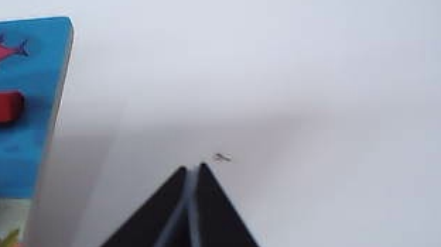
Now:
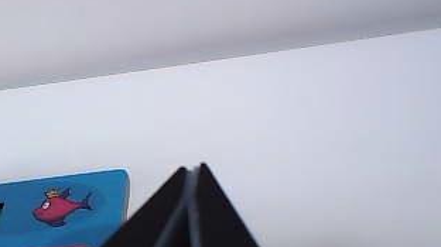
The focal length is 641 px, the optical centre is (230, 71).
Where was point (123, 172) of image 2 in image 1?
[66, 20]
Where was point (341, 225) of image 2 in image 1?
[309, 94]
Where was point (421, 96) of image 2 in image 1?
out of view
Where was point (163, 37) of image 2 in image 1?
out of view
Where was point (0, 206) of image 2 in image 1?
out of view
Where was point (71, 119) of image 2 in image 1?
out of view
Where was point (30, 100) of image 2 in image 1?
out of view
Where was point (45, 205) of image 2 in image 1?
out of view
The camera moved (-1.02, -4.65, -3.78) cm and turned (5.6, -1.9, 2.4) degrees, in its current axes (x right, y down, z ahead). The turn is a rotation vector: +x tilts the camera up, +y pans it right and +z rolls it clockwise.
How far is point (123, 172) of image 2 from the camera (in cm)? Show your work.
In image 1: (66, 20)
Lens distortion: small
With the camera's turn undone = (66, 20) rotated by (-5.6, 1.9, -2.4) degrees = (88, 89)
Shift in y = 89 - 172 = -83 px
Pixels from centre = 89 - 71 = 18 px
Depth = (focal length * move down - pixels from centre * move ahead) / shift = (641 * (-4.65) - 18 * (-3.78)) / (-83) = (-2980.65 - (-68.04)) / (-83) = -2912.61 / (-83) = 35.1 cm
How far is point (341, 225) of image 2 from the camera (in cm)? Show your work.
In image 1: (309, 94)
Lens distortion: small
With the camera's turn undone = (309, 94) rotated by (-5.6, 1.9, -2.4) degrees = (334, 154)
Shift in y = 154 - 225 = -71 px
Pixels from centre = 154 - 71 = 83 px
Depth = (focal length * move down - pixels from centre * move ahead) / shift = (641 * (-4.65) - 83 * (-3.78)) / (-71) = (-2980.65 - (-313.74)) / (-71) = -2666.91 / (-71) = 37.6 cm
